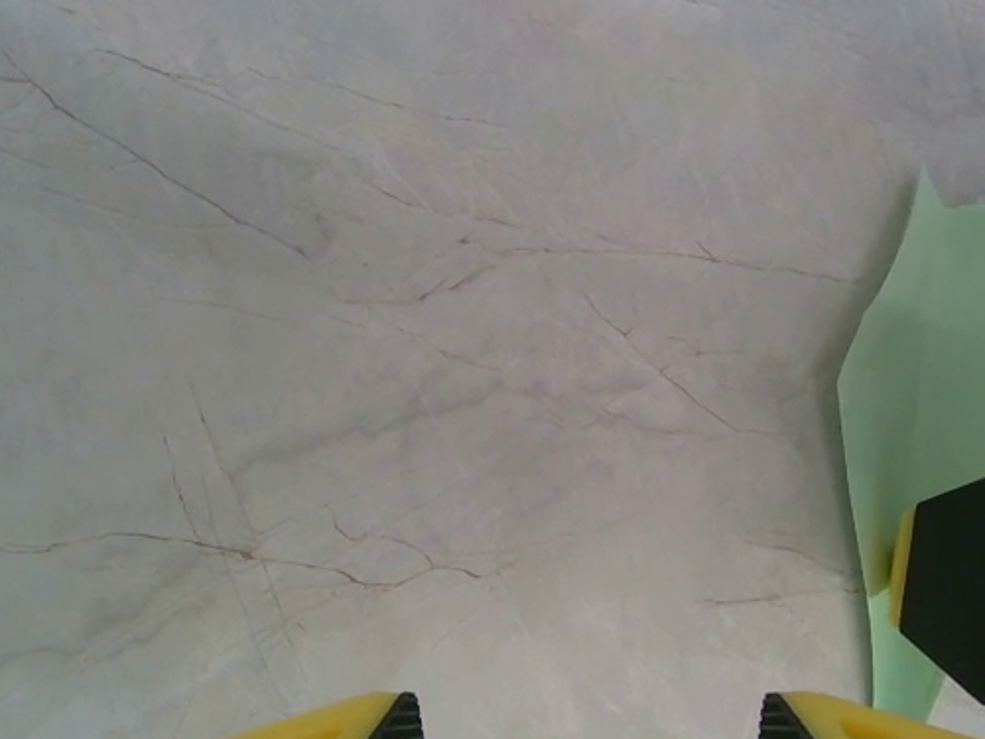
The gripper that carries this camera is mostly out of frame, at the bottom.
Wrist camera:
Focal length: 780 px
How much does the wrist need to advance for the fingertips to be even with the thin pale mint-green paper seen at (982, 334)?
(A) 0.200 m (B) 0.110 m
(A) 0.200 m
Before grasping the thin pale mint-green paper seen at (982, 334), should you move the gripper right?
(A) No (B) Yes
(B) Yes
